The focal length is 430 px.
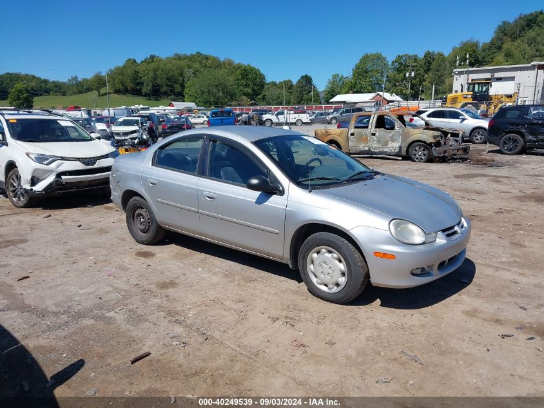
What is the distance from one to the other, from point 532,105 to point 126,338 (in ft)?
52.9

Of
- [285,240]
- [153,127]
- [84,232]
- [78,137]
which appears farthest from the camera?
[153,127]

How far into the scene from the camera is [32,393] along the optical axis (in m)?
2.97

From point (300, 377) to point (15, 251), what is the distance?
4779 mm

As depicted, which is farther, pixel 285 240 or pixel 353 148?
pixel 353 148

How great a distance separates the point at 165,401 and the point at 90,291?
2.18m

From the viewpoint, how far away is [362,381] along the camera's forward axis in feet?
10.0

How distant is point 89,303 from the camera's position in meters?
4.31

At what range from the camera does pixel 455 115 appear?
19.9m

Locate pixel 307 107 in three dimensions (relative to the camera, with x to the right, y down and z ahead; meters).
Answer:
(5.42, -14.54, 64.62)

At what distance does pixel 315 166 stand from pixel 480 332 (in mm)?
2333

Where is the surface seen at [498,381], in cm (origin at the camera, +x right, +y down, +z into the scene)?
(160, 126, 302)

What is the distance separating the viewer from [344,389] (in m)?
2.97

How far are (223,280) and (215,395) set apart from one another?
6.47ft

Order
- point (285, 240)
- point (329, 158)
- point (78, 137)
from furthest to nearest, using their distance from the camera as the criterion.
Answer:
point (78, 137) > point (329, 158) > point (285, 240)

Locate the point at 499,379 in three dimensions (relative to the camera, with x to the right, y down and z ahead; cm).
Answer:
(163, 125, 305)

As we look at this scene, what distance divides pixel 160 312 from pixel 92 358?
837 millimetres

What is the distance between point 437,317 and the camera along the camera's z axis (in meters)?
3.93

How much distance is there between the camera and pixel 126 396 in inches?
115

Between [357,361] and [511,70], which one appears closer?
[357,361]

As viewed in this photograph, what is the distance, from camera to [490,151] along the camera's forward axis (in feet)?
56.9

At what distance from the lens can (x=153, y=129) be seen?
59.3 feet

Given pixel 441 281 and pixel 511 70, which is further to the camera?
pixel 511 70
